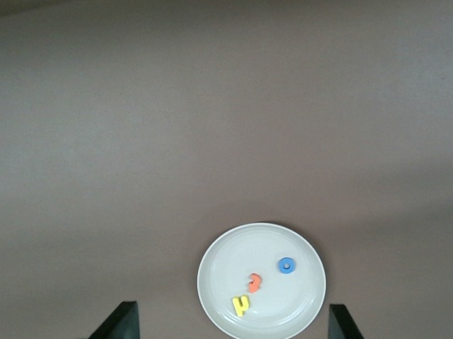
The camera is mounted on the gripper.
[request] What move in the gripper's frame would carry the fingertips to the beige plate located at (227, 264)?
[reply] 3.4 cm to the left; 9.3 cm down; 34.3 cm forward
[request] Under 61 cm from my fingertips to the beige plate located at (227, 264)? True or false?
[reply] true
